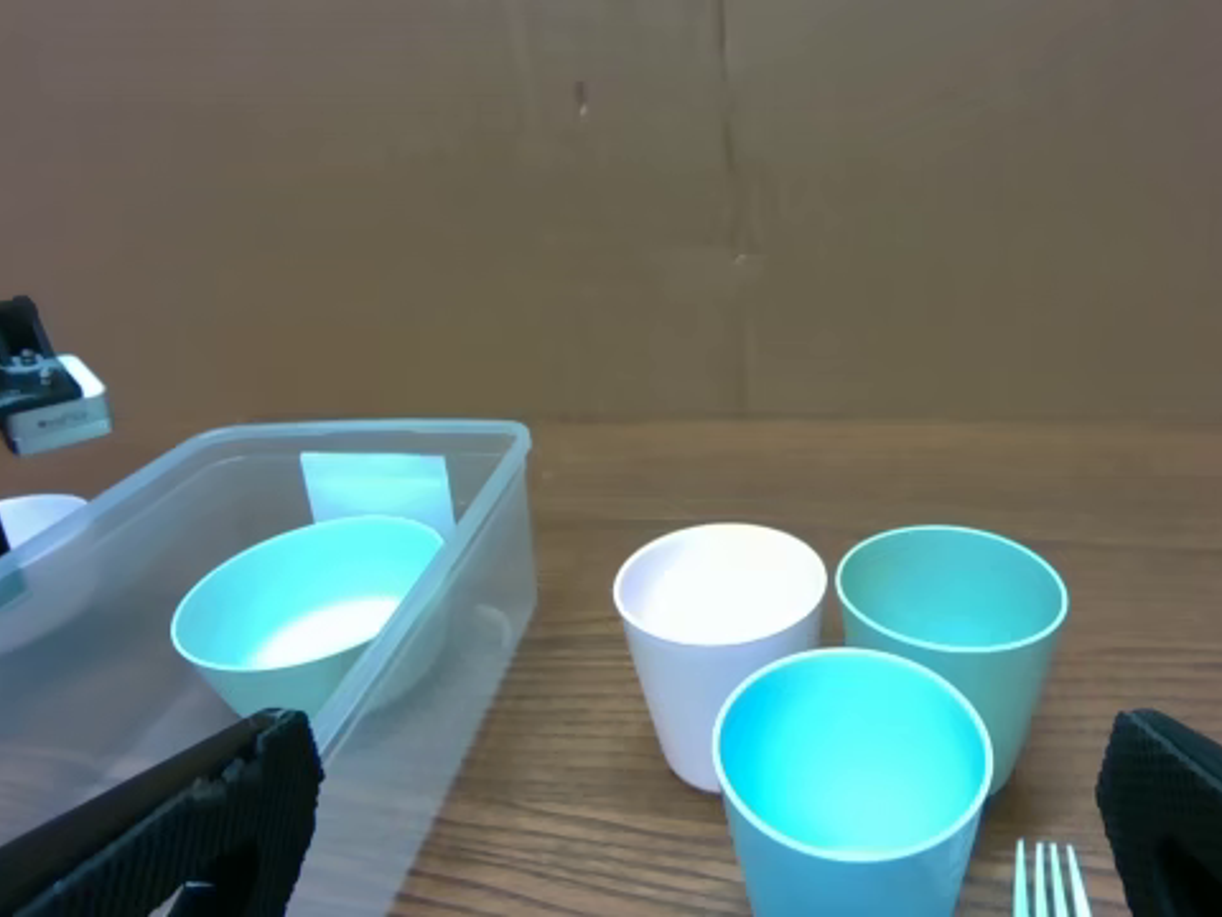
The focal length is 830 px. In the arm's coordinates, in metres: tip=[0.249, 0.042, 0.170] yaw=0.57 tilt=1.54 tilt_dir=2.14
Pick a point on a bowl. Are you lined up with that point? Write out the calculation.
Bowl: pixel (278, 620)
Going straight down, the gripper lands: below the image
Gap right in the image ≈ -0.223 m
Gap up in the image ≈ 0.258 m
Image right, in the arm's axes = (cos(yaw), sin(yaw)) = (cos(0.57), sin(0.57)) = (0.842, 0.540)
Image up, in the arm's axes = (-sin(yaw), cos(yaw)) = (-0.540, 0.842)
Move = gap right × image right + gap up × image up = -0.223 × (0.842, 0.540) + 0.258 × (-0.540, 0.842) = (-0.327, 0.097) m
Goal = tip + move = (0.249, 0.042) + (-0.327, 0.097) = (-0.078, 0.139) m
Length of the move = √((-0.327)² + 0.097²) = 0.341 m
Lined up (within 0.02 m)? 0.341 ≥ 0.02, so no
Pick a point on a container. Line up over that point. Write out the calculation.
Container: pixel (34, 722)
Going straight down, the gripper lands: below the image
Gap right in the image ≈ -0.275 m
Gap up in the image ≈ 0.171 m
Image right, in the arm's axes = (cos(yaw), sin(yaw)) = (cos(0.57), sin(0.57)) = (0.842, 0.540)
Image up, in the arm's axes = (-sin(yaw), cos(yaw)) = (-0.540, 0.842)
Move = gap right × image right + gap up × image up = -0.275 × (0.842, 0.540) + 0.171 × (-0.540, 0.842) = (-0.324, -0.005) m
Goal = tip + move = (0.249, 0.042) + (-0.324, -0.005) = (-0.075, 0.037) m
Length of the move = √((-0.324)² + (-0.005)²) = 0.324 m
Lined up before moving (within 0.02 m)? 0.324 ≥ 0.02, so no
